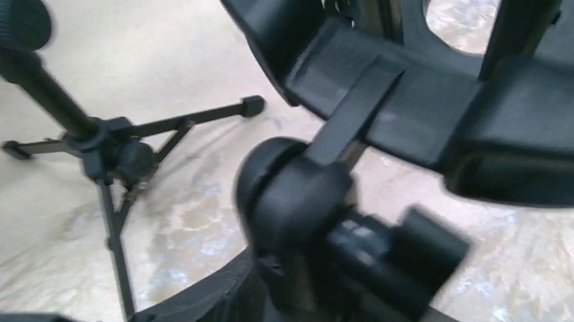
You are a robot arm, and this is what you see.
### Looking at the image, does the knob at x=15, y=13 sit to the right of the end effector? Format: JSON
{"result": false}

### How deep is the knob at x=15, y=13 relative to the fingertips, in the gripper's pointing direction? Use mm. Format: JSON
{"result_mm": 54}

